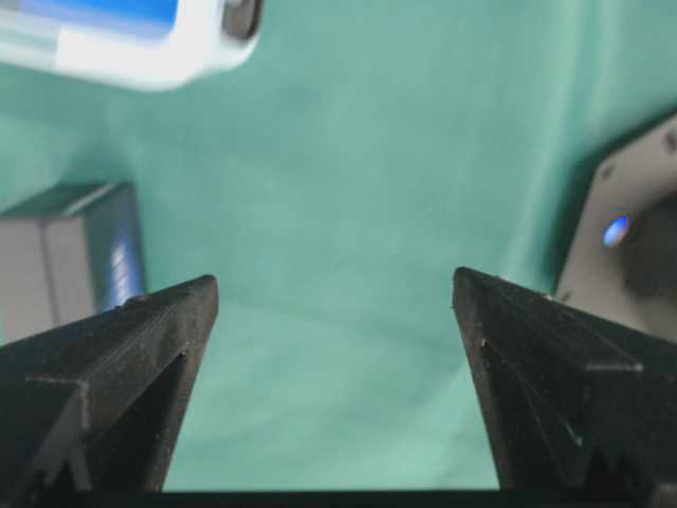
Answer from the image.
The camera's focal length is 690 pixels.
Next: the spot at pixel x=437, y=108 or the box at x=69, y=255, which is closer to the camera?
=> box at x=69, y=255
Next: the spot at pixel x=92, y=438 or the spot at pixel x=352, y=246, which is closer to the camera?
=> spot at pixel x=92, y=438
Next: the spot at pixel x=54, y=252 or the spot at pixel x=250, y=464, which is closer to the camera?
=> spot at pixel x=54, y=252
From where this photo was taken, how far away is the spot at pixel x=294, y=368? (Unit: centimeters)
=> 46.8
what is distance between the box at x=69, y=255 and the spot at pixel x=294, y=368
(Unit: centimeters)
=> 17.6
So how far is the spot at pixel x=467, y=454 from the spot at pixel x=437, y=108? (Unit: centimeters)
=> 24.0
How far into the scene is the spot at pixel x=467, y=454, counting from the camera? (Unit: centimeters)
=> 48.4
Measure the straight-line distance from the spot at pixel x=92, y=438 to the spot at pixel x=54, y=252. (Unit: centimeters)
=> 27.5
